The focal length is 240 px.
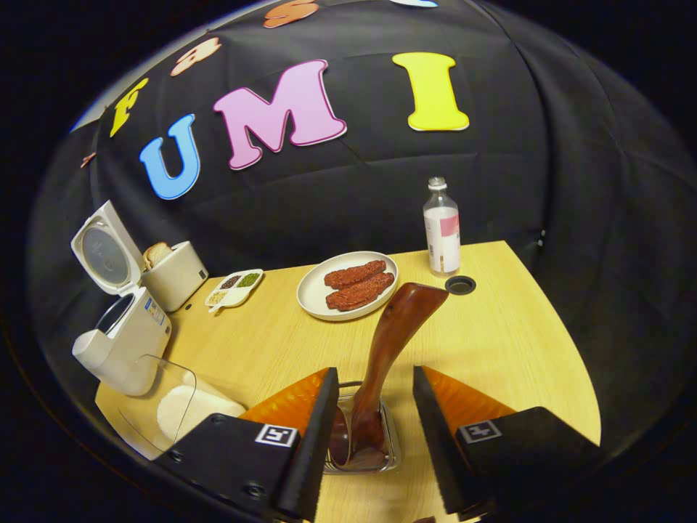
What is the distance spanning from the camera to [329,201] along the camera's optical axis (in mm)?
603

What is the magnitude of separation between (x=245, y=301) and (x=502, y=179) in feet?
2.48

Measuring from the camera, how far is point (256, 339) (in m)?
0.39

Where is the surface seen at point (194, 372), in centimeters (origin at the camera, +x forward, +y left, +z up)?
(33.2, 31.1, -24.0)

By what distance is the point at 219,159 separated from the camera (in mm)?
564

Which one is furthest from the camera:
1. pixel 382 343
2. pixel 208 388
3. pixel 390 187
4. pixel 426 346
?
pixel 390 187

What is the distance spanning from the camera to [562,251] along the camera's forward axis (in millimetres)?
461

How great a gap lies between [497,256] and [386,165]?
0.35m

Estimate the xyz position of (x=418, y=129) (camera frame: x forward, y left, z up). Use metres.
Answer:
(0.462, -0.160, 0.366)

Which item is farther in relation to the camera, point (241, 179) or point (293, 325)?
point (241, 179)

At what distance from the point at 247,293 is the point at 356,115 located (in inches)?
22.12

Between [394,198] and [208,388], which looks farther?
[394,198]

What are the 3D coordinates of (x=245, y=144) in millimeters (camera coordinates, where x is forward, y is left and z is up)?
(536, 300, 372)

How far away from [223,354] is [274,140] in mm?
587

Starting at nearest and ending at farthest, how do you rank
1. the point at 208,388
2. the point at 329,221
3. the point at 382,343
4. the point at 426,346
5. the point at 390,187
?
the point at 382,343 < the point at 208,388 < the point at 426,346 < the point at 390,187 < the point at 329,221

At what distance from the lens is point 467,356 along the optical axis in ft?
0.79

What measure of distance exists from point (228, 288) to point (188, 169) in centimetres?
48.1

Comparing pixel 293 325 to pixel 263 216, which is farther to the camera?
pixel 263 216

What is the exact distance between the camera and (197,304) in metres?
0.58

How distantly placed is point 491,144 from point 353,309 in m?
0.57

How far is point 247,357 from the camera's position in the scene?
1.144ft

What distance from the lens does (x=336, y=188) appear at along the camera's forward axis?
1.903 ft

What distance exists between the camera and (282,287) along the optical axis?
1.754 feet
